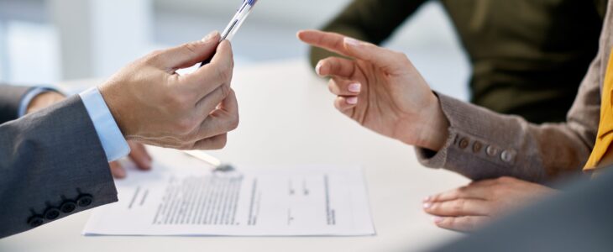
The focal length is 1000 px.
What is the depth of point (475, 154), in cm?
108.0
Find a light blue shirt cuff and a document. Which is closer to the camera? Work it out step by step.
Light blue shirt cuff: at (105, 125), depth ≈ 91.3 cm
Document: at (237, 202), depth ≈ 104.3 cm
Compare the depths: 91.3 < 104.3
Closer to the camera: light blue shirt cuff
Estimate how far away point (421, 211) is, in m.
1.05
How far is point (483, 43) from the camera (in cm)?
148.3
